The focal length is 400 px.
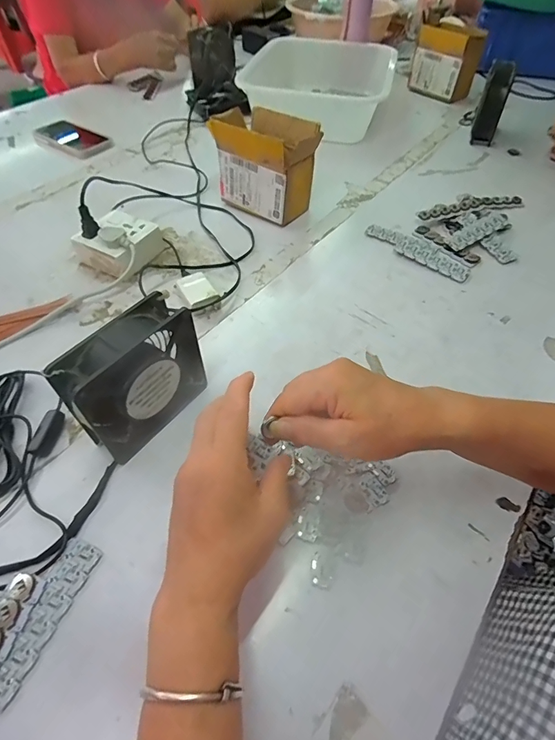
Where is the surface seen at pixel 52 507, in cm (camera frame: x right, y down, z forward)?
(-19.7, 12.0, 34.8)

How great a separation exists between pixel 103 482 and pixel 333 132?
0.761 m

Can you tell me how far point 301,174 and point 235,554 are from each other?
52.6 centimetres

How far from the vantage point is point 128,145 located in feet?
2.590

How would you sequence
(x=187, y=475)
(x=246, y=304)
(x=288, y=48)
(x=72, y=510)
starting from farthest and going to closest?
(x=288, y=48)
(x=246, y=304)
(x=72, y=510)
(x=187, y=475)

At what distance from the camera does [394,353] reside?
1.522 ft

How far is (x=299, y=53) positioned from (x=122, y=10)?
0.521 meters

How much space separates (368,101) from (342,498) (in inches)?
28.09

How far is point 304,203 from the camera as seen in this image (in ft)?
2.027

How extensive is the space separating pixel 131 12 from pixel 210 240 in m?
0.938

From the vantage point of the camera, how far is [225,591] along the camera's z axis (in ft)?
0.754

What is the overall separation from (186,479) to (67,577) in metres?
0.156

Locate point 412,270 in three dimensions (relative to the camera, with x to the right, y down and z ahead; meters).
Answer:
(0.188, -0.138, 0.553)

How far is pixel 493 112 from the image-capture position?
766mm

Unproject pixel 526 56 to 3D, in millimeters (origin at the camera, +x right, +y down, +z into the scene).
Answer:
(621, -781, 992)

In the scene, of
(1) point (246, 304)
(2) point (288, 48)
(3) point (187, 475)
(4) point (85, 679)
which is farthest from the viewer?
(2) point (288, 48)

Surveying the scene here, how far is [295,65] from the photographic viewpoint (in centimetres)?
94.9

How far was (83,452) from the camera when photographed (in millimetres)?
385

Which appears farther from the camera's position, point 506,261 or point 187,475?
point 506,261

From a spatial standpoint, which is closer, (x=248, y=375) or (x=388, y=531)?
(x=248, y=375)

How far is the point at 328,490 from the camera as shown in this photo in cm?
35.2

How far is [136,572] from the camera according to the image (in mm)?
321

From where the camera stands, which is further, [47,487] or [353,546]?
[47,487]
